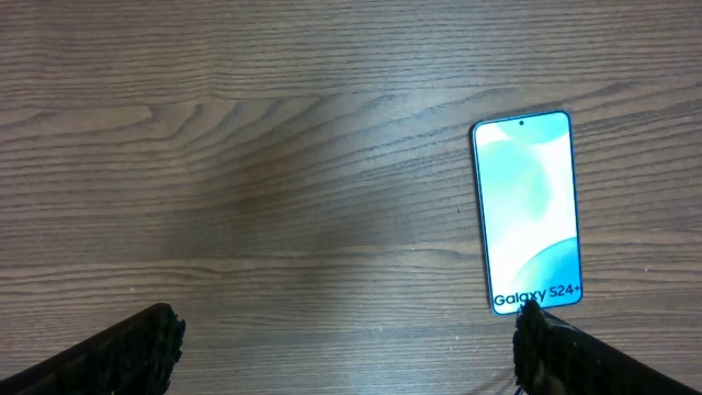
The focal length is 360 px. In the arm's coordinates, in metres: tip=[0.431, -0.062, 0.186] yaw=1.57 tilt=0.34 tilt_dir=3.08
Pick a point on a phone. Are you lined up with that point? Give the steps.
Phone: pixel (522, 144)
Spot straight below the gripper: (345, 213)
Gap right in the image ~ 0.136 m
Gap up in the image ~ 0.057 m
Image right, in the arm's axes = (cos(yaw), sin(yaw)) = (cos(1.57), sin(1.57)) = (0.001, 1.000)
Image up, in the arm's axes = (-sin(yaw), cos(yaw)) = (-1.000, 0.001)
Move = gap right * image right + gap up * image up = 0.136 * (0.001, 1.000) + 0.057 * (-1.000, 0.001) = (-0.057, 0.136) m
Goal = tip + move = (0.431, -0.062) + (-0.057, 0.136) = (0.374, 0.074) m
Distance to move = sqrt((-0.057)**2 + 0.136**2) = 0.147 m
Lined up (within 0.02 m)? 0.147 >= 0.02, so no
